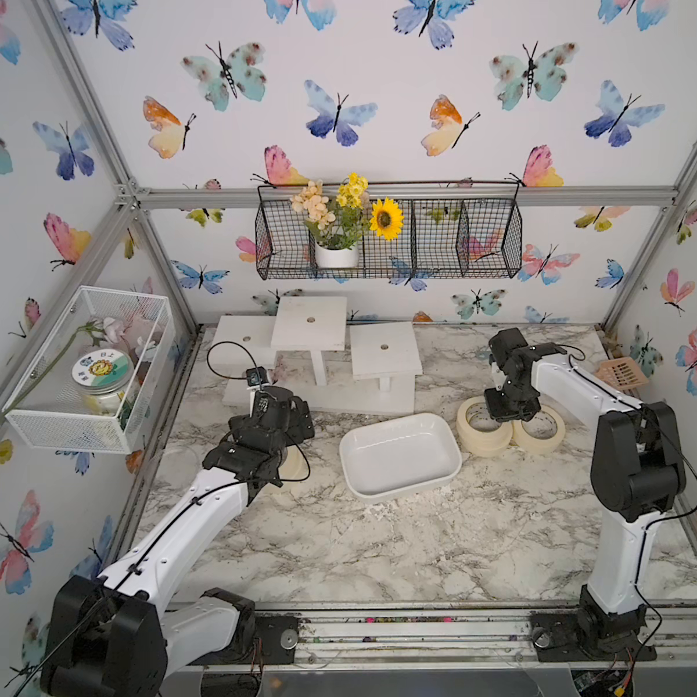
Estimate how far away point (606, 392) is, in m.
0.594
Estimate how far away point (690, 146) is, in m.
0.885
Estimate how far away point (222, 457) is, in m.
0.584
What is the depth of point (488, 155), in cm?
91.1
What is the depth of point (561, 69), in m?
0.792
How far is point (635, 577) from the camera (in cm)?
60.8
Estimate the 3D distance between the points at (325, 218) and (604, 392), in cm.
58.6
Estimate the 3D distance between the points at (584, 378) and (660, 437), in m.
0.128
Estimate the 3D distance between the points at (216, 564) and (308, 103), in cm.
89.9
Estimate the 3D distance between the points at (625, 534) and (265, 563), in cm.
62.3
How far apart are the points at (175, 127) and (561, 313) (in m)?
1.043
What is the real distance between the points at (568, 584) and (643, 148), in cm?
86.9
